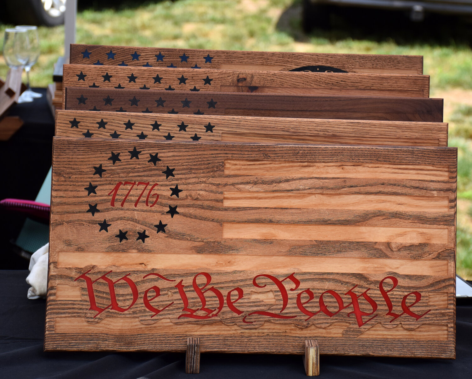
Prompt: Is the stacked wooden sign seen at (251, 206) more in the foreground than the wine glass seen at (31, 56)?
A) No
B) Yes
Response: B

Prompt: Distance, the wine glass seen at (31, 56) to the small wooden object seen at (192, 356)?
A) 1.075 m
B) 1.783 m
Response: A

Prompt: How far away from the viewer does the small wooden object seen at (192, 356) sit?
A) 1.560 m
B) 1.065 m
Response: B

Prompt: Tell me how far into the scene the easel leg seen at (311, 358) sits, measured from the camera.
A) 0.285 m
B) 0.550 m
C) 2.059 m
D) 1.064 m
Response: D

